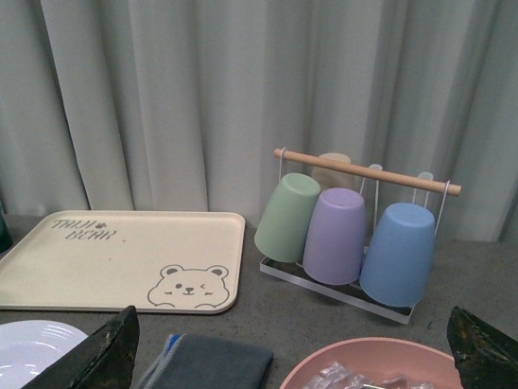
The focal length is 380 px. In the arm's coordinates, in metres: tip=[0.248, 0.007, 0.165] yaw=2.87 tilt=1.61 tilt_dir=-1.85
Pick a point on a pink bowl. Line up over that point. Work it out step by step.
Pink bowl: at (381, 359)
Spot straight below the gripper: below the picture
Error right in the picture ≈ 0.100 m
Error up in the picture ≈ 0.167 m
Picture right, in the arm's axes = (cos(yaw), sin(yaw)) = (cos(2.87), sin(2.87)) = (-0.963, 0.268)
Picture up, in the arm's axes = (-sin(yaw), cos(yaw)) = (-0.268, -0.963)
Move = error right × picture right + error up × picture up = 0.100 × (-0.963, 0.268) + 0.167 × (-0.268, -0.963) = (-0.141, -0.134) m
Goal = tip + move = (0.248, 0.007) + (-0.141, -0.134) = (0.107, -0.127) m
Distance to move = √((-0.141)² + (-0.134)²) = 0.195 m
Already lined up (within 0.02 m)? 0.195 ≥ 0.02, so no
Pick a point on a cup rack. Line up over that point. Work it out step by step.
Cup rack: at (350, 293)
Spot straight below the gripper: below the picture
Error right in the picture ≈ 0.114 m
Error up in the picture ≈ 0.338 m
Picture right, in the arm's axes = (cos(yaw), sin(yaw)) = (cos(2.87), sin(2.87)) = (-0.963, 0.268)
Picture up, in the arm's axes = (-sin(yaw), cos(yaw)) = (-0.268, -0.963)
Move = error right × picture right + error up × picture up = 0.114 × (-0.963, 0.268) + 0.338 × (-0.268, -0.963) = (-0.200, -0.295) m
Goal = tip + move = (0.248, 0.007) + (-0.200, -0.295) = (0.048, -0.288) m
Distance to move = √((-0.200)² + (-0.295)²) = 0.356 m
Already lined up (within 0.02 m)? 0.356 ≥ 0.02, so no
